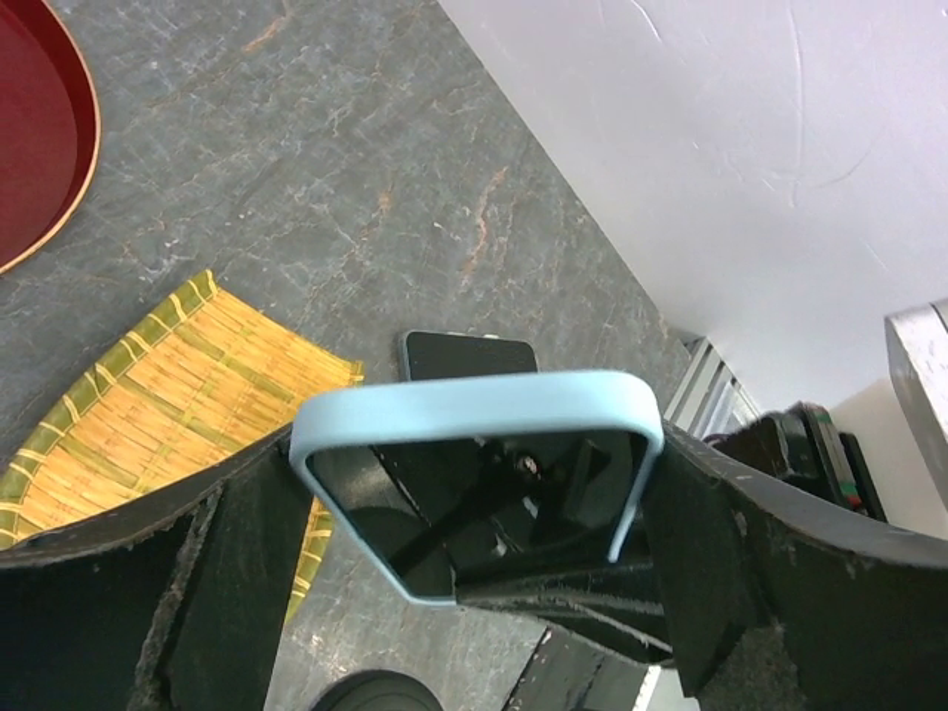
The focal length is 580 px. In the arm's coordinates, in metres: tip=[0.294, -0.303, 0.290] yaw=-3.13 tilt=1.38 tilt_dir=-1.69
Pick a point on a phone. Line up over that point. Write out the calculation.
Phone: pixel (433, 356)
Going straight down, the gripper lands at: (475, 430)
Offset right in the picture ~ 0.135 m (measured in the arm's xy plane; from this camera angle, the point appears left of the landing spot)
Offset up in the picture ~ 0.171 m
Picture right, in the arm's axes = (cos(yaw), sin(yaw)) = (cos(-3.13), sin(-3.13)) = (-1.000, -0.012)
Picture up, in the arm's axes = (-sin(yaw), cos(yaw)) = (0.012, -1.000)
Move = offset right * picture right + offset up * picture up = 0.135 * (-1.000, -0.012) + 0.171 * (0.012, -1.000) = (-0.133, -0.173) m
Goal = tip + move = (0.294, -0.303) + (-0.133, -0.173) = (0.161, -0.476) m
Length of the move = sqrt((-0.133)**2 + (-0.173)**2) = 0.218 m
Already lined up (within 0.02 m)? 0.218 >= 0.02, so no
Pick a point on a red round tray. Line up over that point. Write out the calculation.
Red round tray: pixel (51, 125)
Going straight down, the gripper lands at: (475, 430)
Offset right in the picture ~ -0.158 m
Offset up in the picture ~ 0.249 m
Picture right, in the arm's axes = (cos(yaw), sin(yaw)) = (cos(-3.13), sin(-3.13)) = (-1.000, -0.012)
Picture up, in the arm's axes = (-sin(yaw), cos(yaw)) = (0.012, -1.000)
Move = offset right * picture right + offset up * picture up = -0.158 * (-1.000, -0.012) + 0.249 * (0.012, -1.000) = (0.161, -0.247) m
Goal = tip + move = (0.294, -0.303) + (0.161, -0.247) = (0.455, -0.550) m
Length of the move = sqrt(0.161**2 + (-0.247)**2) = 0.295 m
Already lined up (within 0.02 m)? 0.295 >= 0.02, so no
